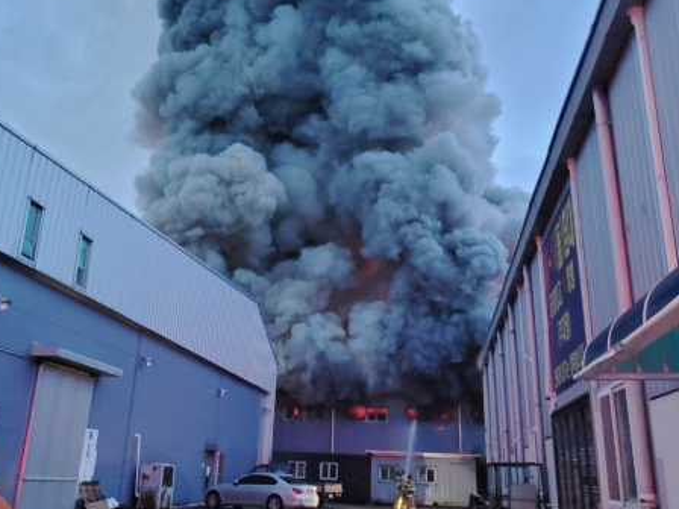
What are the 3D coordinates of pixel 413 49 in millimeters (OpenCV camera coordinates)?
(4556, -12778, 40795)

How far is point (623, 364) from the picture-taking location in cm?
523

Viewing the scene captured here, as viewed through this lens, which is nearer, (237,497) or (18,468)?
(18,468)

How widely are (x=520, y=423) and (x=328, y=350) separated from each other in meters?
22.5

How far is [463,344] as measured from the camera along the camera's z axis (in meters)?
35.4

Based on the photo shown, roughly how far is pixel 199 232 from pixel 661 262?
3320 centimetres

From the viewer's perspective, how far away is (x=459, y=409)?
3733 cm

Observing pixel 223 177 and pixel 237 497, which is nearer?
pixel 237 497

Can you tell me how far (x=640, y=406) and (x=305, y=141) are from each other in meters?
40.2

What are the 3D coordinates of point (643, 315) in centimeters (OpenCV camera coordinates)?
(172, 35, 380)

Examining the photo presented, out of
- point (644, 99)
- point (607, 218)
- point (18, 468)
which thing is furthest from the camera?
point (18, 468)

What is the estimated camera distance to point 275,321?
1497 inches

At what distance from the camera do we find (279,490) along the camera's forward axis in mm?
20824

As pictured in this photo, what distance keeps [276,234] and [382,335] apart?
34.6 feet

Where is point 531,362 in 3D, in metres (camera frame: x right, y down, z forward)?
(3.39, 1.91, 11.79)

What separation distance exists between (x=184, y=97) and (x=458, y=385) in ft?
87.3

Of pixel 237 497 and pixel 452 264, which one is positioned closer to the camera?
pixel 237 497

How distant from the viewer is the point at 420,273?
36.6 m

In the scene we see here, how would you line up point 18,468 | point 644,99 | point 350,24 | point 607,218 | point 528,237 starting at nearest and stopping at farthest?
point 644,99, point 607,218, point 528,237, point 18,468, point 350,24

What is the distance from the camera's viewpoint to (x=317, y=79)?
146 ft

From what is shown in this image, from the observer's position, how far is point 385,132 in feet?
132

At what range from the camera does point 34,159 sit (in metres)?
14.7

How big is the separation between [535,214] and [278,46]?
37.1 meters
